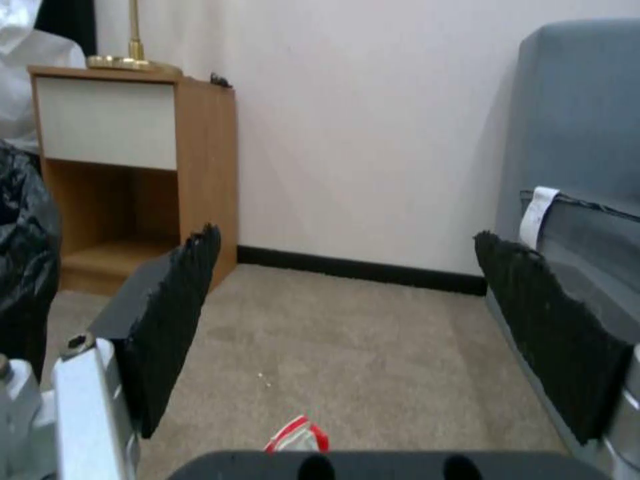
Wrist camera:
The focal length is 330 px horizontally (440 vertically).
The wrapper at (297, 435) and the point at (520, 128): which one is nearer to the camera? wrapper at (297, 435)
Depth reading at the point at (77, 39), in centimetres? 105.8
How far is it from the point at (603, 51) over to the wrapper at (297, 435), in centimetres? 92.5
